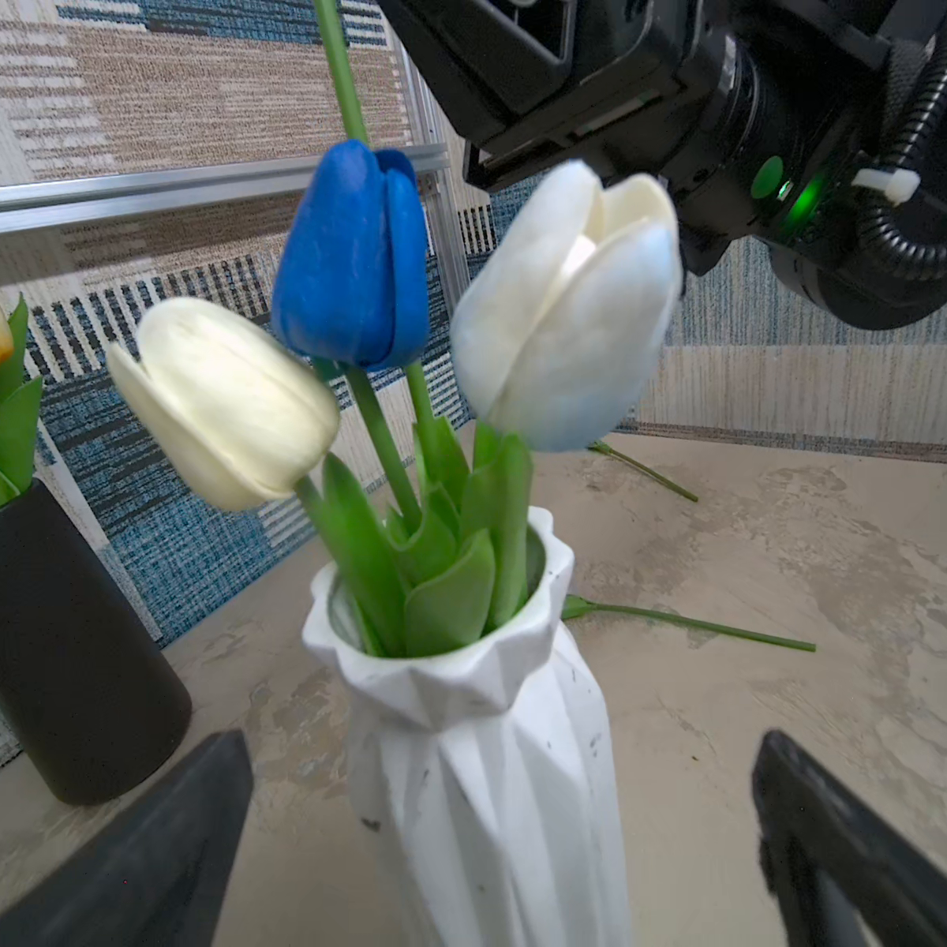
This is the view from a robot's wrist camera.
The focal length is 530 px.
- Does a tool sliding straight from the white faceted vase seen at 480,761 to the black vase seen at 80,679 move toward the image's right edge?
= no
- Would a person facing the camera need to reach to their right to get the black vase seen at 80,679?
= yes
